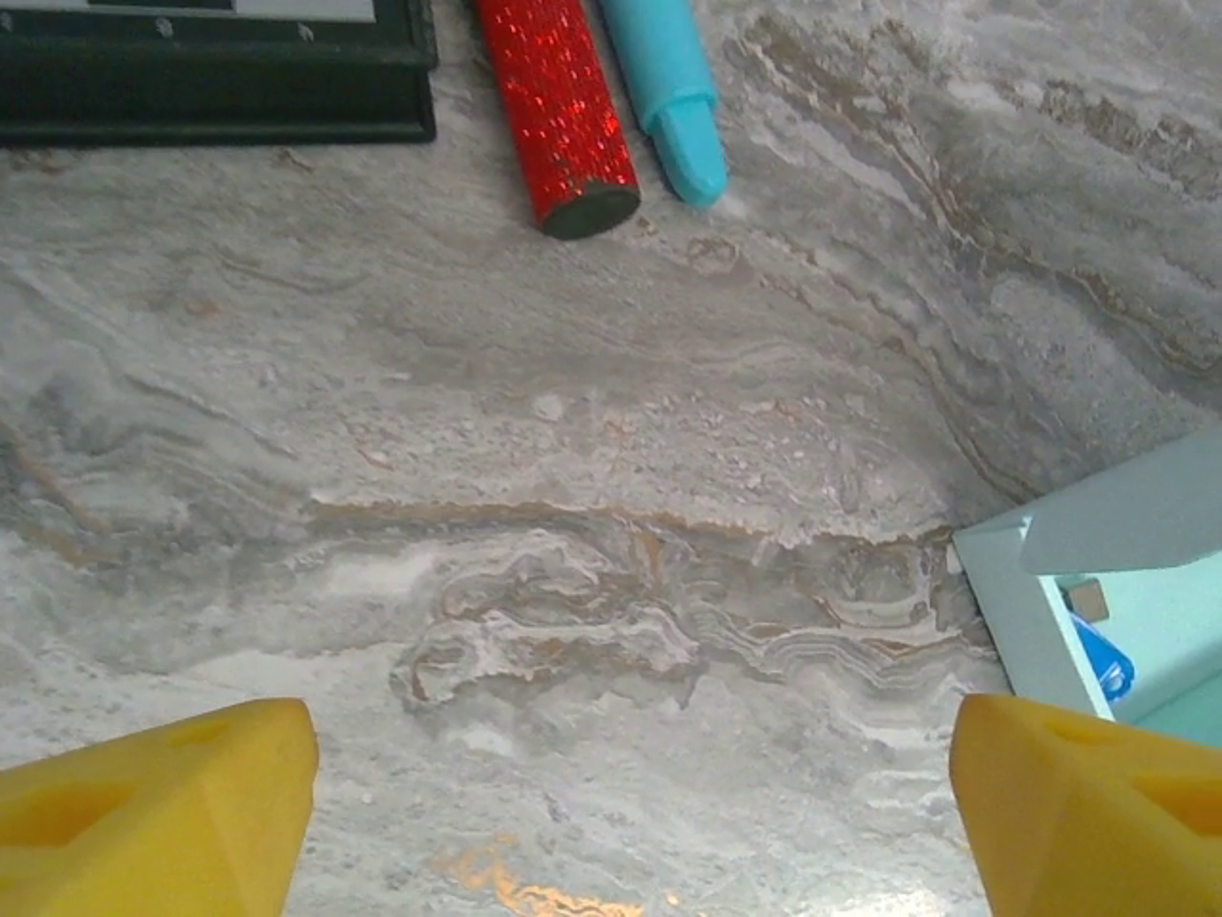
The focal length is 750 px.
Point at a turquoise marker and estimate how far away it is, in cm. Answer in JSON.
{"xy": [659, 86], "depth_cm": 28.0}
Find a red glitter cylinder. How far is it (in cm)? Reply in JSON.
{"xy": [564, 106], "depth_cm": 25.8}
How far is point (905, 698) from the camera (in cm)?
28.6
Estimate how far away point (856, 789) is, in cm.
27.4
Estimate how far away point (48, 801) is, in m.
0.070
